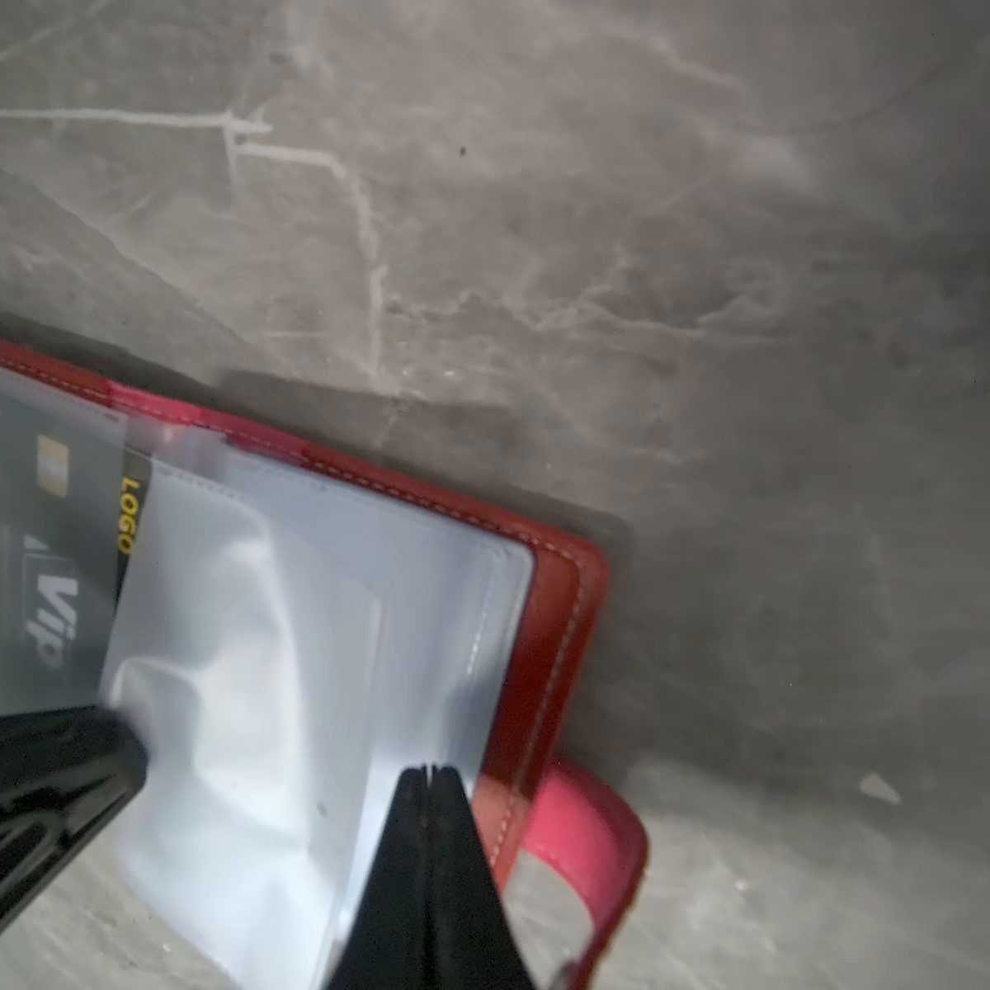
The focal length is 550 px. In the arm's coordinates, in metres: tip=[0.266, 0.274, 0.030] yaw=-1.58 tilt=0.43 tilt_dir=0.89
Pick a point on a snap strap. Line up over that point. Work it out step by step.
Snap strap: pixel (592, 823)
Where the gripper would land: (450, 725)
Gap right in the image ≈ 0.028 m
Gap up in the image ≈ -0.008 m
Image right, in the arm's axes = (cos(yaw), sin(yaw)) = (cos(-1.58), sin(-1.58)) = (-0.009, -1.000)
Image up, in the arm's axes = (-sin(yaw), cos(yaw)) = (1.000, -0.009)
Move = gap right · image right + gap up · image up = 0.028 · (-0.009, -1.000) + (-0.008) · (1.000, -0.009) = (-0.008, -0.028) m
Target = tip + move = (0.266, 0.274) + (-0.008, -0.028) = (0.258, 0.246) m
Length of the move = √((-0.008)² + (-0.028)²) = 0.029 m
Lined up already (within 0.02 m)? 0.029 ≥ 0.02, so no
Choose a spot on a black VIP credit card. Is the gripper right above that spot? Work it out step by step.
Black VIP credit card: pixel (44, 549)
Where the gripper would land: (450, 725)
Gap right in the image ≈ -0.085 m
Gap up in the image ≈ 0.030 m
Image right, in the arm's axes = (cos(yaw), sin(yaw)) = (cos(-1.58), sin(-1.58)) = (-0.009, -1.000)
Image up, in the arm's axes = (-sin(yaw), cos(yaw)) = (1.000, -0.009)
Move = gap right · image right + gap up · image up = -0.085 · (-0.009, -1.000) + 0.030 · (1.000, -0.009) = (0.031, 0.085) m
Target = tip + move = (0.266, 0.274) + (0.031, 0.085) = (0.297, 0.359) m
Length of the move = √(0.031² + 0.085²) = 0.090 m
Lined up (within 0.02 m)? 0.090 ≥ 0.02, so no
